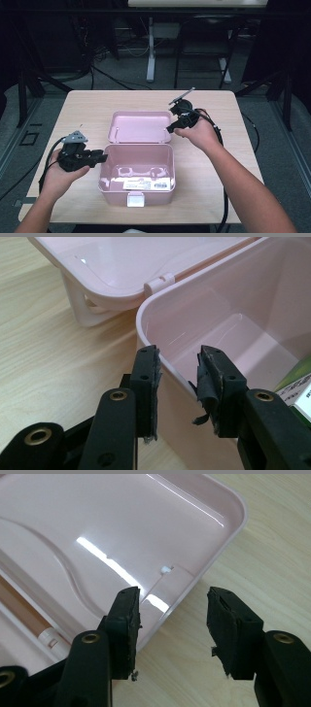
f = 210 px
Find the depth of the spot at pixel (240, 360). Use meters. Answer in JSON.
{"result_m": 0.266}
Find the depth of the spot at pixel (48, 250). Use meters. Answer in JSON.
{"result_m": 0.161}
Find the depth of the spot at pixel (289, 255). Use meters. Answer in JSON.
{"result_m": 0.217}
